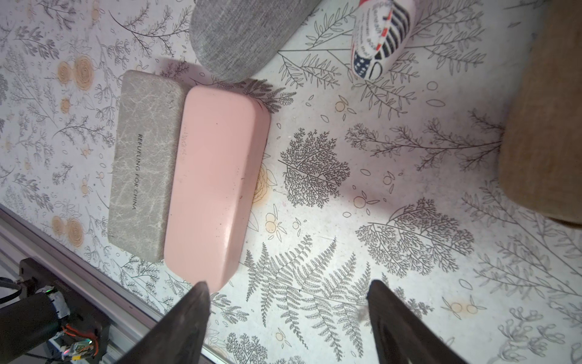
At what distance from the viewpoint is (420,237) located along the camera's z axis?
0.16m

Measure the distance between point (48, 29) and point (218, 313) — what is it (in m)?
0.33

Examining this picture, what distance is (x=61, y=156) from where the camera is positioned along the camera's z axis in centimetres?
23.1

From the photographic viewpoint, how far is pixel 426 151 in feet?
0.50

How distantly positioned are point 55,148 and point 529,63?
430 mm

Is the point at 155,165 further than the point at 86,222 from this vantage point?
No

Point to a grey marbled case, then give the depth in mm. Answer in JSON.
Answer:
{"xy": [142, 163], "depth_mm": 197}

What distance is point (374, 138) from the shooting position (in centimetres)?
15.9

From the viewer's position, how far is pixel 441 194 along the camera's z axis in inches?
5.95

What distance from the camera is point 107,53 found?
0.21 m

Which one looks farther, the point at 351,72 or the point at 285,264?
the point at 285,264

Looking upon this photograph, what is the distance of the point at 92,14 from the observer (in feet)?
0.68

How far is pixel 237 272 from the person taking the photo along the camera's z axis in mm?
195

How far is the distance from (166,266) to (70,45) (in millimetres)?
240

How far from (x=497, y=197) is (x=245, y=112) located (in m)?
0.19

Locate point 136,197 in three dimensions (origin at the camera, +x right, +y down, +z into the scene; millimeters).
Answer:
(-152, 17, 205)

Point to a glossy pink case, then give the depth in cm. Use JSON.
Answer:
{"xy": [213, 189], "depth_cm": 17.1}

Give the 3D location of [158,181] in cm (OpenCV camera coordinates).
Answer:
(-12.5, 0.2, 19.7)
